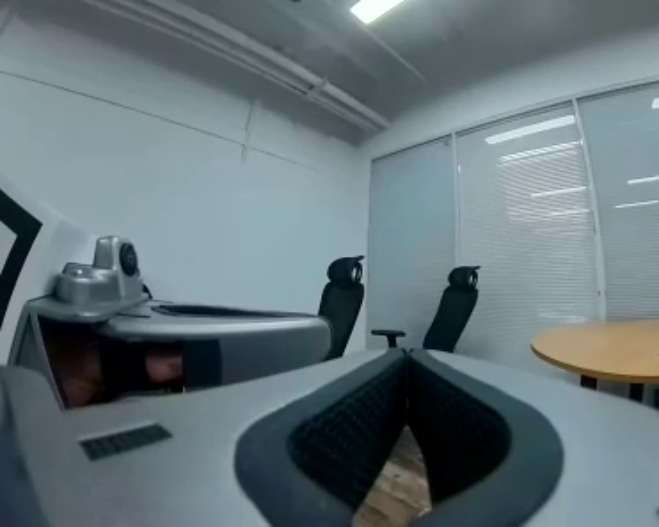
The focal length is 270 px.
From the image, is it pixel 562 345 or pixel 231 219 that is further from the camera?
pixel 231 219

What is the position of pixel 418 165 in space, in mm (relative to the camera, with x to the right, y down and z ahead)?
(843, -960, 2400)

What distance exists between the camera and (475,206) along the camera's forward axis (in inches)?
75.09

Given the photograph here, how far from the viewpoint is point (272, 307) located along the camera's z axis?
8.246 feet

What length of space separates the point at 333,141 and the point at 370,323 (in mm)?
2077

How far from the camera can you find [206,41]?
1.681 metres

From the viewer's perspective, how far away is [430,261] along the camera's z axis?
7.370ft

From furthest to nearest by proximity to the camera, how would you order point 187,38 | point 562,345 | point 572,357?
point 187,38 → point 562,345 → point 572,357

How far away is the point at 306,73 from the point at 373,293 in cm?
222.4

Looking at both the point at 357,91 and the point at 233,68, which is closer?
the point at 233,68

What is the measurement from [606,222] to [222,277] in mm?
2887

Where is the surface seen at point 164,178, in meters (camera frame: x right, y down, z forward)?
(-1.344, -0.619, 2.035)

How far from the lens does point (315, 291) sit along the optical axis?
2.731 metres

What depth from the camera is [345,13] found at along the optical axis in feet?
4.886

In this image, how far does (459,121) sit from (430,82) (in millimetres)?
682

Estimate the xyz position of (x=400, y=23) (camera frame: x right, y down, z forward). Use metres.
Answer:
(0.564, -2.422, 2.006)

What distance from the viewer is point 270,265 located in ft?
8.263

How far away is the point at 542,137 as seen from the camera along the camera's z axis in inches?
55.74

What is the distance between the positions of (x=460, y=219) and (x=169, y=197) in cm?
237.3

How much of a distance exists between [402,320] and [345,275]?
4.341 ft

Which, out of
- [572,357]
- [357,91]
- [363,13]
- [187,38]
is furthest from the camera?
[357,91]

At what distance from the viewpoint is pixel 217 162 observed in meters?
2.269
